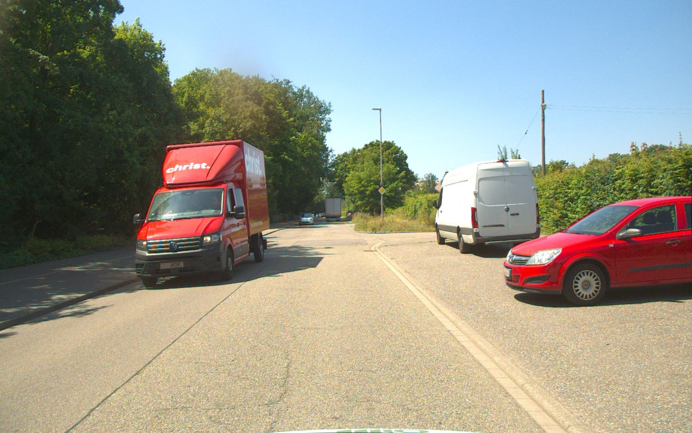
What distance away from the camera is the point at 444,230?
21.3m

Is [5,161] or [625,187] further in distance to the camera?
[5,161]

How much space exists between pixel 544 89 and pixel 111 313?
1293 inches

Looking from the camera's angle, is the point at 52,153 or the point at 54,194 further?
the point at 54,194

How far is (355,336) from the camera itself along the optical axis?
711 centimetres

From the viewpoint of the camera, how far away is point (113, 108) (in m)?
27.2

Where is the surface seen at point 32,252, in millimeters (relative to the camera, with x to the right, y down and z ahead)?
(-10076, 1192, 18360)

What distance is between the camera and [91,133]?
73.9 feet

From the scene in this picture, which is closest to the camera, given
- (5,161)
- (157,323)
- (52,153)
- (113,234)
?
(157,323)

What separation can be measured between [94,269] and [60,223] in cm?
1027

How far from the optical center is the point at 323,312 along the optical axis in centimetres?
871

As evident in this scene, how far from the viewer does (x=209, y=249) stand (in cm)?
1285

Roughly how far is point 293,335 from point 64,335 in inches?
127

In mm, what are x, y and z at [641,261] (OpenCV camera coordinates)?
(4269, 677, 8583)

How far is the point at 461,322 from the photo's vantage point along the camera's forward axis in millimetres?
7890

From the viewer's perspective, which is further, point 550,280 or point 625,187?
point 625,187

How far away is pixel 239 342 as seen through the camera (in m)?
6.72

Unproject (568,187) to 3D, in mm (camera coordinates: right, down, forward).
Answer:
(7938, -888, 21278)

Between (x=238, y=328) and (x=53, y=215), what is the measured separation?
63.0 feet

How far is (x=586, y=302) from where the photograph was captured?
8.52 m

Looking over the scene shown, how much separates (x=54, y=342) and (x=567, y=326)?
6.42m

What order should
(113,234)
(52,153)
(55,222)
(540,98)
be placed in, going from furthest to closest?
(540,98) → (113,234) → (55,222) → (52,153)

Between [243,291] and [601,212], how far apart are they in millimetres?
6509
